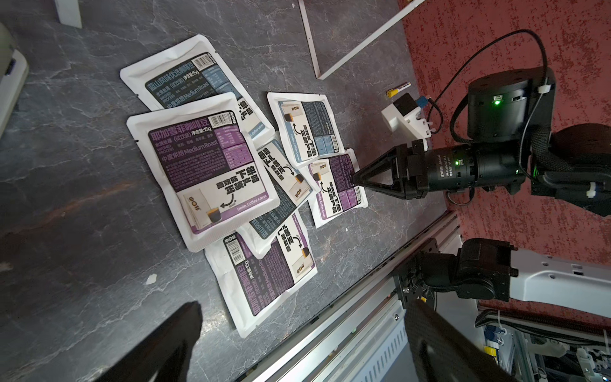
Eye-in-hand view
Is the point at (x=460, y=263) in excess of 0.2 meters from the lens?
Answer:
yep
